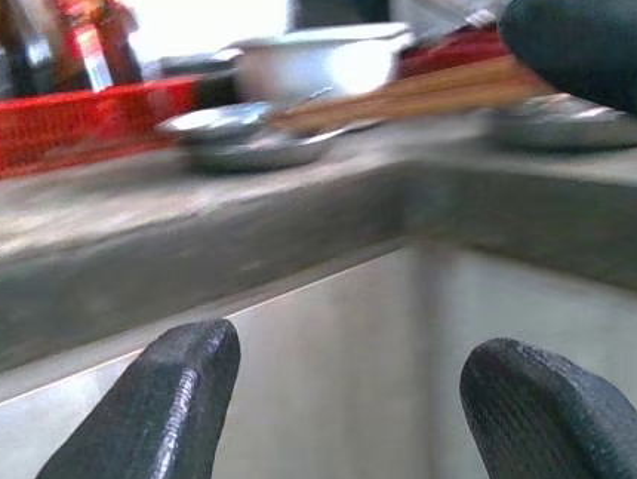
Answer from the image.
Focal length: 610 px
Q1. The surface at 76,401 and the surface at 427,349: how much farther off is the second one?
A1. 223 millimeters behind.

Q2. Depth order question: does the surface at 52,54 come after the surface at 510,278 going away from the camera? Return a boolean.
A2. true

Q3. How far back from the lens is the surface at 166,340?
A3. Its depth is about 91 millimeters.

